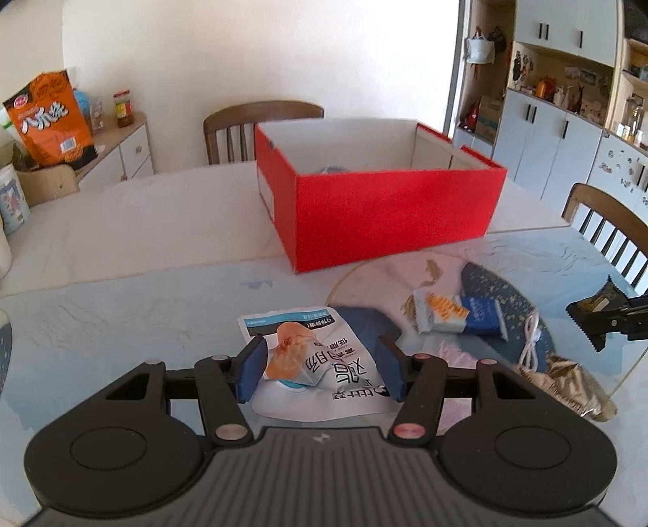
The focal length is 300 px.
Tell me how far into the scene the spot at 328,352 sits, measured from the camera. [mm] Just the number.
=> 158
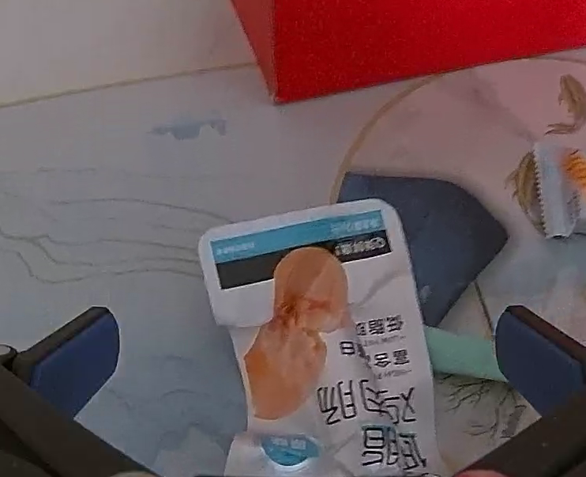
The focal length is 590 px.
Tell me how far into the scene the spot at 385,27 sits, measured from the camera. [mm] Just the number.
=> 251
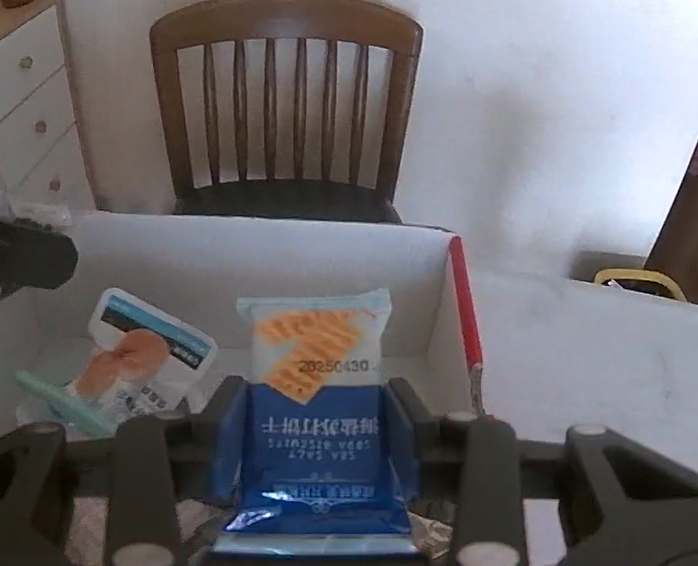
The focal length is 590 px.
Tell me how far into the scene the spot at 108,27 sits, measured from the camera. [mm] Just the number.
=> 988
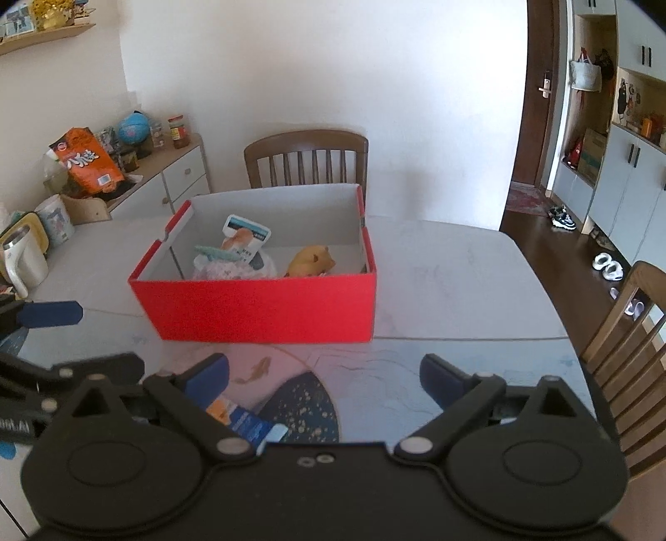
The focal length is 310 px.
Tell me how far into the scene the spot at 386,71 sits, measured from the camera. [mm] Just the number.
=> 889
